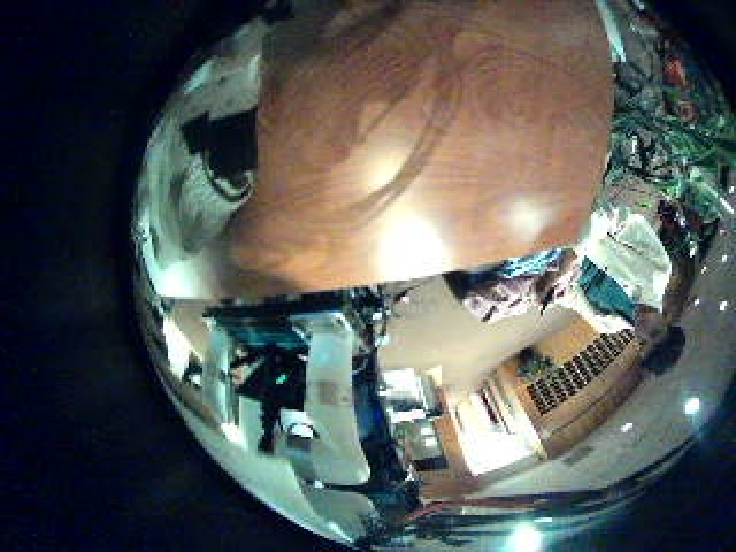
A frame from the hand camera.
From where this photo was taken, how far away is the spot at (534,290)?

Roughly 0.494 m

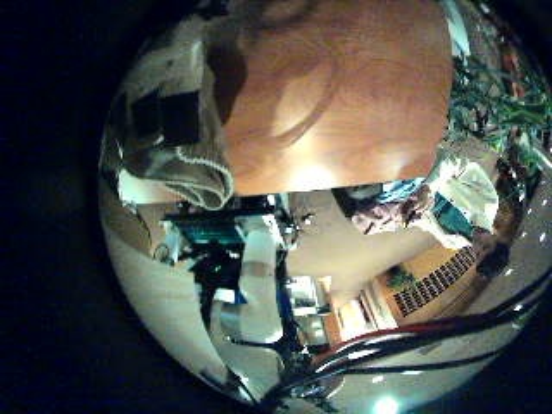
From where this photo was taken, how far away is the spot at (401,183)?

Roughly 0.511 m

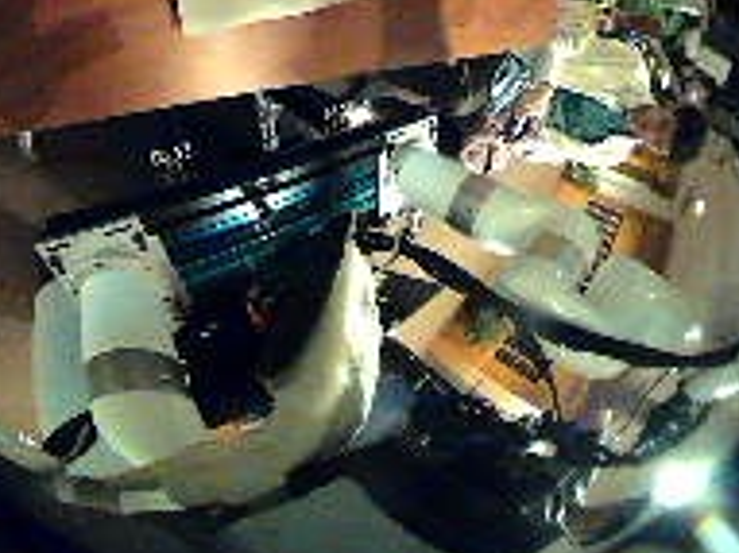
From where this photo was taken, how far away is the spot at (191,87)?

Roughly 0.166 m

